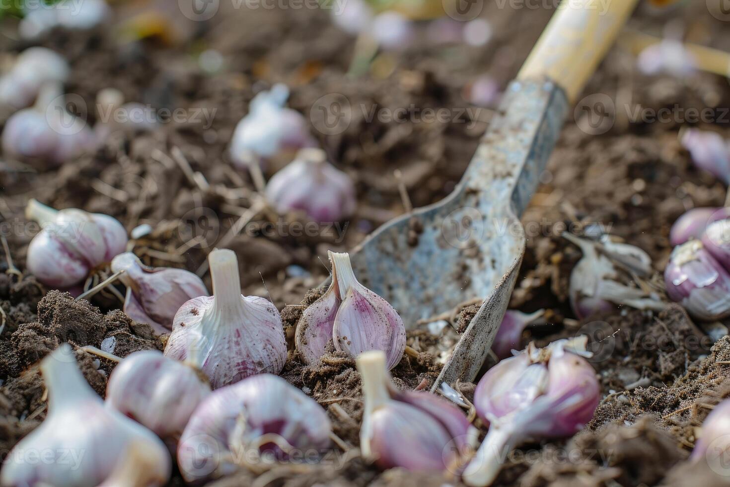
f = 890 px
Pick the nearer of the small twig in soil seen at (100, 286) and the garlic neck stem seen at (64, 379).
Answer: garlic neck stem
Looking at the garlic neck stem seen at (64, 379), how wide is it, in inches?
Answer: 0.6
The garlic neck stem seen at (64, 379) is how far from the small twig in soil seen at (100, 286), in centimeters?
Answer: 11.5
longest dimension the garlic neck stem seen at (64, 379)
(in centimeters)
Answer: 2.2
